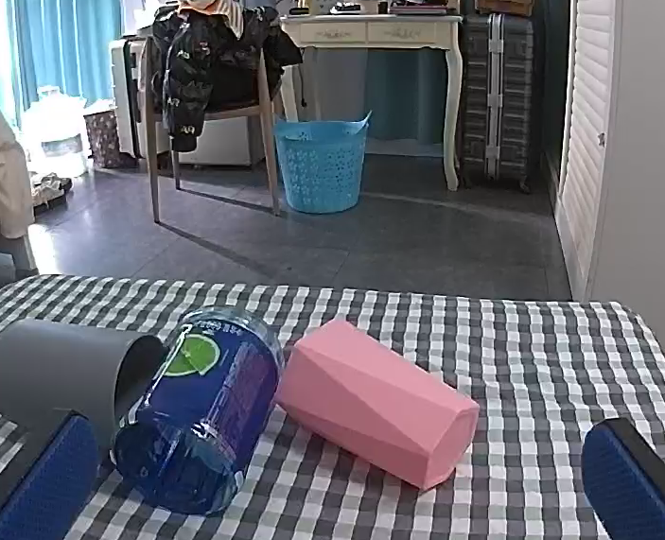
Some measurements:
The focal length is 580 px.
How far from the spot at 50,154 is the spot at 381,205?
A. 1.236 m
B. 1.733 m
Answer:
B
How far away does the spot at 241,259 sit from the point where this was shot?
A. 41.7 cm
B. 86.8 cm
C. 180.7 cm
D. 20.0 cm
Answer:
C
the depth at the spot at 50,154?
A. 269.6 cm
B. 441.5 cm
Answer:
A
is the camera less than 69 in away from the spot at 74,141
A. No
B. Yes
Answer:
A
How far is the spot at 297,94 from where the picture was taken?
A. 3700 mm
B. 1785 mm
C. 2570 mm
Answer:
C
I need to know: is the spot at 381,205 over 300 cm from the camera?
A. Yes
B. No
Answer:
B
